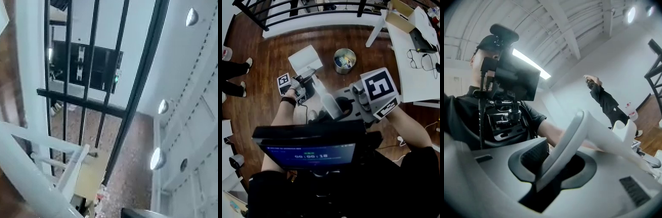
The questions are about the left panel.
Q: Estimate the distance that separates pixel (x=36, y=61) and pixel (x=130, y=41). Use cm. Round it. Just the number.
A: 496
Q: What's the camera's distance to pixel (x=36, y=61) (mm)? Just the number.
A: 1205
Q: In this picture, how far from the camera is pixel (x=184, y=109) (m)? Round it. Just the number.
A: 4.75
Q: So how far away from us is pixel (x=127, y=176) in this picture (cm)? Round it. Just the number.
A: 436
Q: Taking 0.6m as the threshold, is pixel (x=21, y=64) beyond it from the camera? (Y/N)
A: Y.
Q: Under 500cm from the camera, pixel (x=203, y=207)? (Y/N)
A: Y.
